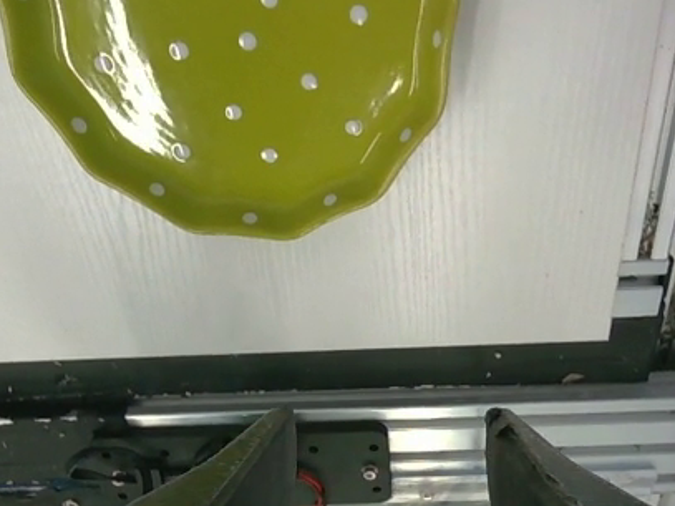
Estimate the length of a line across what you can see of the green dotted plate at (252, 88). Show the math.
Real size: about 18.8 cm
Edge pixels: (25, 91), (445, 91)
Apparent size = 445 - 25 = 420 px
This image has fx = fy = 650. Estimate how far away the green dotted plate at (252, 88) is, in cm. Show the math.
Depth = focal length * real size / apparent size = 650 * 18.8 / 420 = 29.1 cm
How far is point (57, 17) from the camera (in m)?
0.28
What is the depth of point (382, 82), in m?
0.30
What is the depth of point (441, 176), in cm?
33.4
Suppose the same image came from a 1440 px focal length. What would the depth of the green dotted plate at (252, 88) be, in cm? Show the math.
Depth = focal length * real size / apparent size = 1440 * 18.8 / 420 = 64.5 cm
